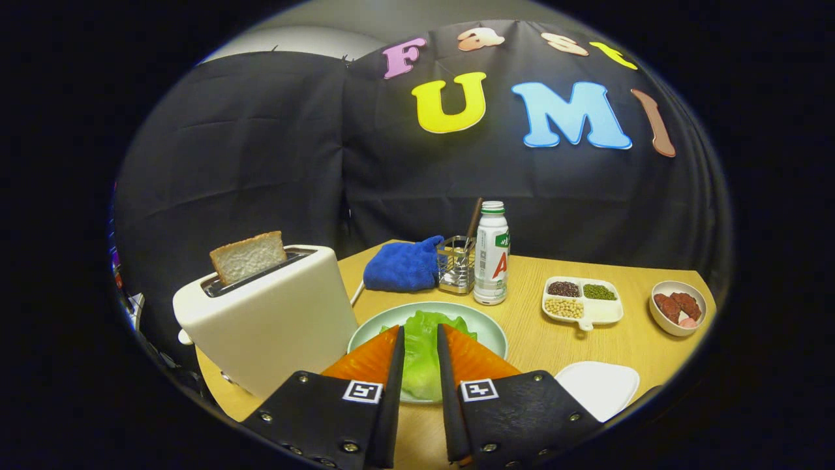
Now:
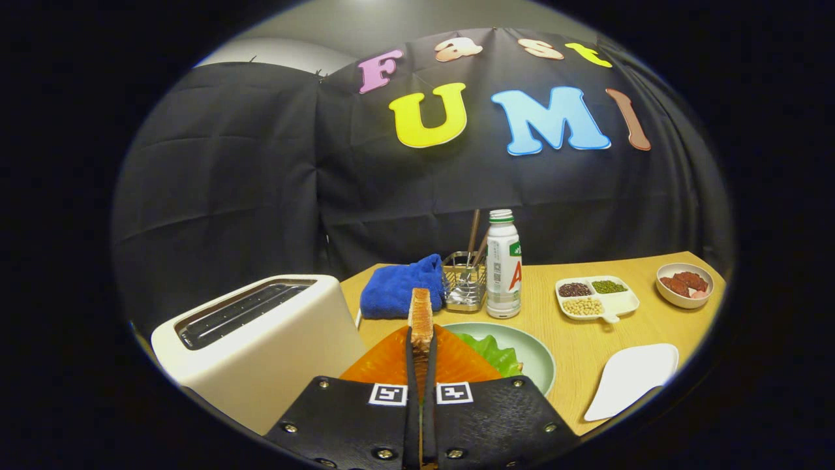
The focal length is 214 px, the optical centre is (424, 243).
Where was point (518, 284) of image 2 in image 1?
[503, 274]
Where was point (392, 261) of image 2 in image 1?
[404, 238]
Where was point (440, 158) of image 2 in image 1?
[458, 144]
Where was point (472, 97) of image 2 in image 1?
[492, 87]
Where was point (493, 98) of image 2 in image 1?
[513, 89]
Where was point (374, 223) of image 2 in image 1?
[393, 202]
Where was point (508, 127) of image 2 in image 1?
[527, 118]
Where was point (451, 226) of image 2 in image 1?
[462, 210]
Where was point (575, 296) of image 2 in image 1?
[561, 296]
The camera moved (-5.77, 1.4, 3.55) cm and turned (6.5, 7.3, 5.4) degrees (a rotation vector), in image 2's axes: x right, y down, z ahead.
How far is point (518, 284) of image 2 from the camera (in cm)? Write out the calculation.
Match in image 1: (503, 274)
Lens distortion: too large to triangulate
Depth by eye ≈ 32.4 cm
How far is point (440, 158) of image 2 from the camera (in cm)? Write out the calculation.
Match in image 1: (458, 144)
Lens distortion: too large to triangulate
Depth by eye ≈ 70.1 cm
